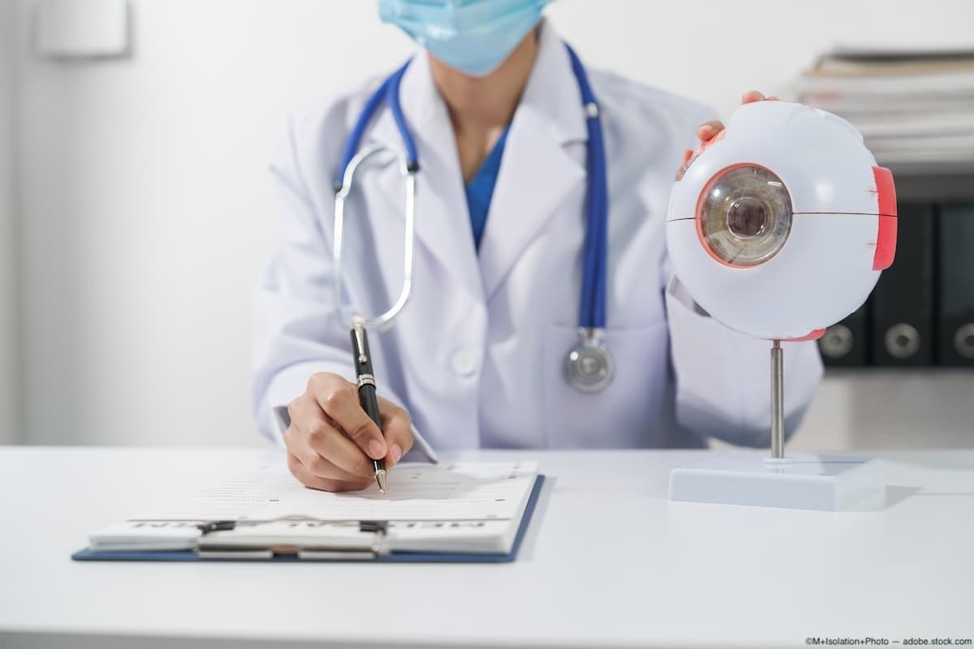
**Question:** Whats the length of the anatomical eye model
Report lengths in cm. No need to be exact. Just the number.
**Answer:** 22

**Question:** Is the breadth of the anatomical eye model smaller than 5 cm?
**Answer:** No

